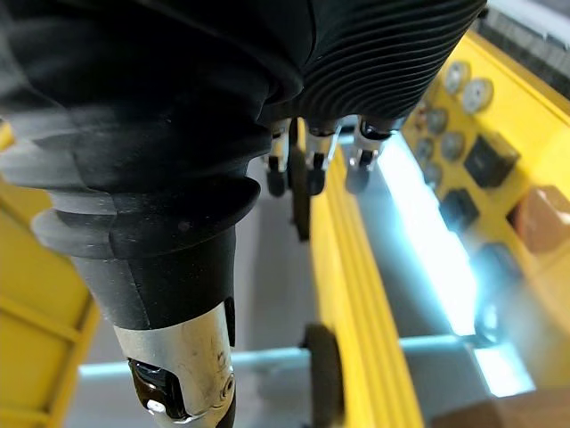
- how far away is pixel column 210, row 399 from the camera in this shot
Answer in centimeters. Digits only.
= 9.3
- How far do you reckon pixel column 114, row 278 is from pixel column 210, row 399? Answer in centimeters. Digits only.
= 5.7
- delta depth pixel column 374, row 133 vs pixel column 213, row 400? Answer in centimeters. Digits only.
= 4.0
